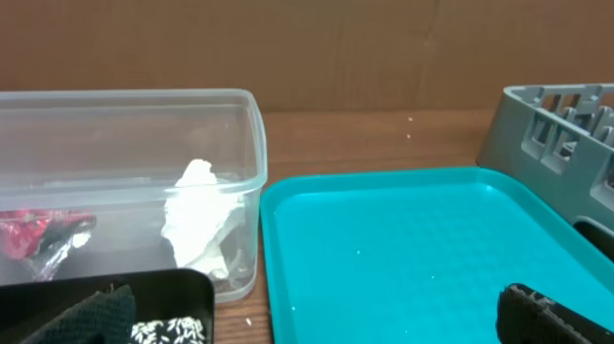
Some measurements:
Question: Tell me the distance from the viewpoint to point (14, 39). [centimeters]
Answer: 51.5 cm.

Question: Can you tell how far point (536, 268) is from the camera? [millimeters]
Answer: 340 mm.

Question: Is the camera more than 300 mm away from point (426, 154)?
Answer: Yes.

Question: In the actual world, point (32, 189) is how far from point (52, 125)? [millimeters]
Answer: 76 mm.

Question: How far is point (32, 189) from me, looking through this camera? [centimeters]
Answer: 39.8 cm.

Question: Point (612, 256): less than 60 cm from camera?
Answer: Yes.

